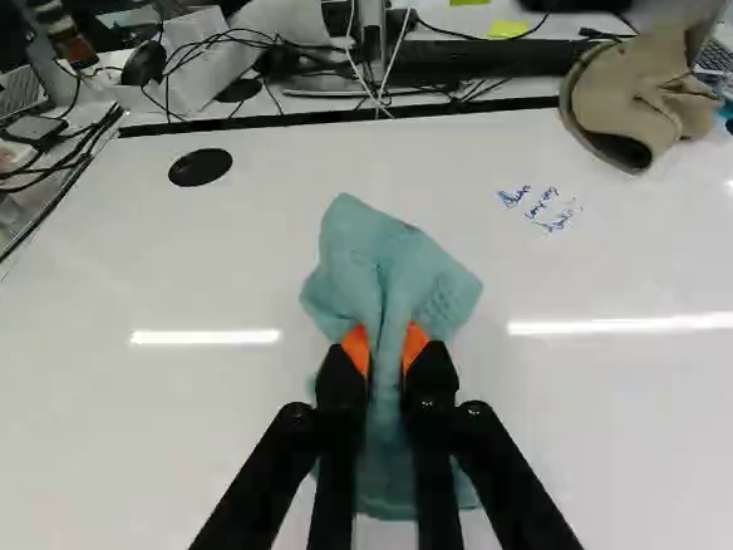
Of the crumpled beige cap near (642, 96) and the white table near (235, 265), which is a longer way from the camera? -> the crumpled beige cap
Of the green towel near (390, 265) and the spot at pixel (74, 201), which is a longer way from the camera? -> the spot at pixel (74, 201)
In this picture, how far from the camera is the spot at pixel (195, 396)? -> 25.2 centimetres
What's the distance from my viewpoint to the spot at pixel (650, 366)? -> 23.1 centimetres
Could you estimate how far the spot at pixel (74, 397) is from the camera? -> 25.8 centimetres
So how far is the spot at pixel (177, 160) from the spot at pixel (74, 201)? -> 14.0 centimetres
